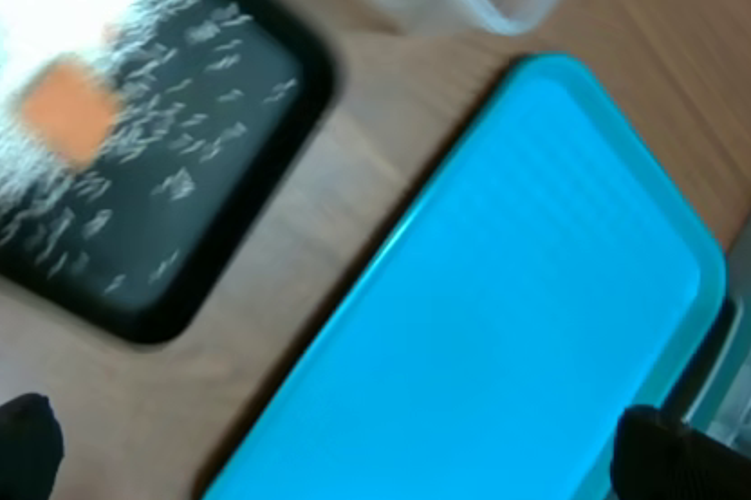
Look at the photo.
(1) What's the spacing between the jaw tips and the black tray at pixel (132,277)?
a. 0.113 m
b. 0.023 m
c. 0.051 m
d. 0.247 m
Solution: d
